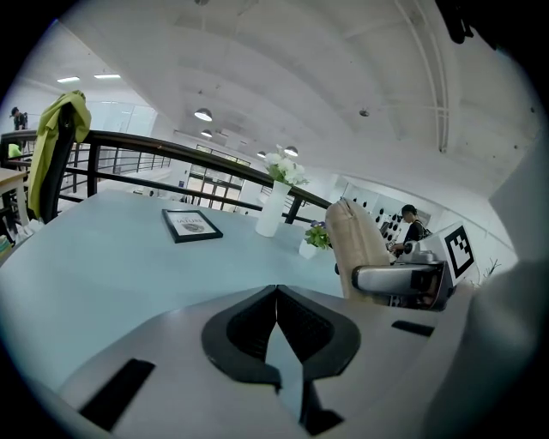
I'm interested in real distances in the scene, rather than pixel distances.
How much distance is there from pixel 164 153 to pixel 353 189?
5627 millimetres

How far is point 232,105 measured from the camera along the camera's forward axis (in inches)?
132.07

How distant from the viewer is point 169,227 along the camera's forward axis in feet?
1.05

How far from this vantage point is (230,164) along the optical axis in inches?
26.57

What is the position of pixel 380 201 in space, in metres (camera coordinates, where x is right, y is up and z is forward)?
(3.689, 0.663, 3.767)

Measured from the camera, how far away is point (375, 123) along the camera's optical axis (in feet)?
7.26

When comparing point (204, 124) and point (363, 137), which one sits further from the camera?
point (204, 124)

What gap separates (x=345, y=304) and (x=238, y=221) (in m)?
0.58

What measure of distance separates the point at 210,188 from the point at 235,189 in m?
1.22

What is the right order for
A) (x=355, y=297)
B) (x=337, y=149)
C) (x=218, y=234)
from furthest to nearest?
(x=337, y=149) → (x=218, y=234) → (x=355, y=297)

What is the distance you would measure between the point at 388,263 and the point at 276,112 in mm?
4783

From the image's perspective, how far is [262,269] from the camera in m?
0.34

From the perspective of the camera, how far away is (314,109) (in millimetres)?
2789

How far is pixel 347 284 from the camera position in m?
0.12

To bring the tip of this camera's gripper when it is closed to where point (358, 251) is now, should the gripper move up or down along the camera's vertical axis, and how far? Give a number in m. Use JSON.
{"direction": "up", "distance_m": 0.020}

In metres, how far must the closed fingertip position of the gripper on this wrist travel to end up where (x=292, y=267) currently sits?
0.32

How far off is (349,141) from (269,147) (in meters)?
3.31

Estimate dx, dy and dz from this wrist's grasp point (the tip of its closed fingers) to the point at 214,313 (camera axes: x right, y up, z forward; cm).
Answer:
(-3.9, 0.5, -5.4)

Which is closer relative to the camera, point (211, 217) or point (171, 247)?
point (171, 247)

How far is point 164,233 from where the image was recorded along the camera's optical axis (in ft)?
0.97

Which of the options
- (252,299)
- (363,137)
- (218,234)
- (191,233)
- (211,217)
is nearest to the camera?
(252,299)

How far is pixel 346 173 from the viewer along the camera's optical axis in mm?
3543

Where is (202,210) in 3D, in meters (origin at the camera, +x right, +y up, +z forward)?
(-0.329, 0.047, 0.546)

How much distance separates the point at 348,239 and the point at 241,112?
5.32 m

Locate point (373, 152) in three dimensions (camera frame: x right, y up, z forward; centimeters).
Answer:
(268.0, 186.4, 276.8)

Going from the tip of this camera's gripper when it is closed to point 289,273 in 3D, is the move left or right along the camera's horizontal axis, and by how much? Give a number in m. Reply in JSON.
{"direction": "right", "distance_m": 0.037}

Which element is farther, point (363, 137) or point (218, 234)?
point (363, 137)
